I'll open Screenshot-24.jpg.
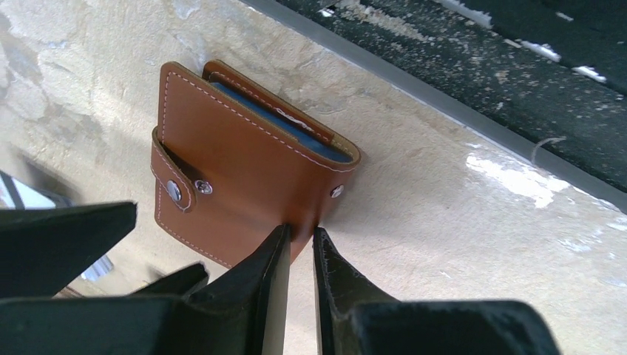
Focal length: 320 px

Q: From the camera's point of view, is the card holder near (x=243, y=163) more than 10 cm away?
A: yes
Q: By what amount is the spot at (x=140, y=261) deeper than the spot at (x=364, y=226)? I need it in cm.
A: 11.9
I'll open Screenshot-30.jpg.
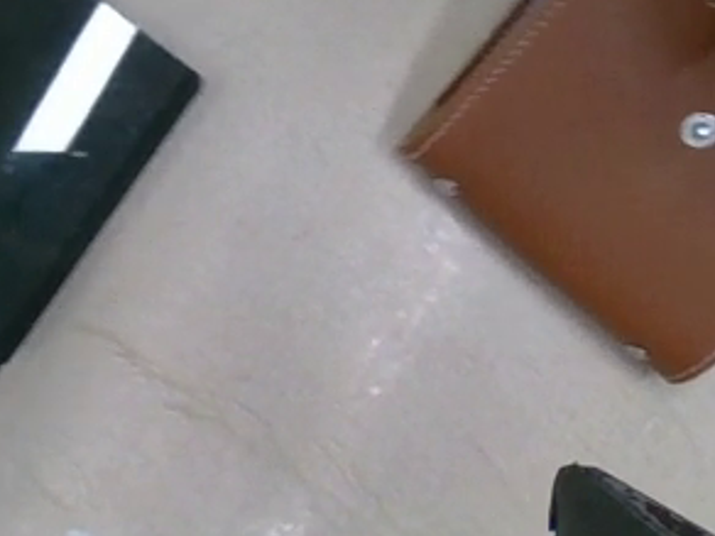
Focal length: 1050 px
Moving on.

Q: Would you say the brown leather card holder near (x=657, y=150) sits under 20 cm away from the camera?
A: no
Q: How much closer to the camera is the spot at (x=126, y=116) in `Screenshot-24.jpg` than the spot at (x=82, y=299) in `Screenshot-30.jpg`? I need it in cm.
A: 10.1
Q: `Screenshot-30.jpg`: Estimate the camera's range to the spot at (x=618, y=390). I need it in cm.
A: 31.1
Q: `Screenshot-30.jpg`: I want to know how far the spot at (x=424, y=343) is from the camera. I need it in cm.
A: 29.2
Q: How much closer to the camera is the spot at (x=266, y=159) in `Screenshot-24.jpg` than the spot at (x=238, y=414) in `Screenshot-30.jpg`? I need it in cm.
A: 15.7
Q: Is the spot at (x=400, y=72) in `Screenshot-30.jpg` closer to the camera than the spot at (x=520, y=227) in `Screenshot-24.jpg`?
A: no
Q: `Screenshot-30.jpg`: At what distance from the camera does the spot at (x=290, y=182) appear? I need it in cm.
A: 27.8
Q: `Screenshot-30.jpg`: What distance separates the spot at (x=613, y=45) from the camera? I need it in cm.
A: 26.7
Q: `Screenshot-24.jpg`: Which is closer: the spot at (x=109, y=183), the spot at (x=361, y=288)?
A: spot at (x=361, y=288)
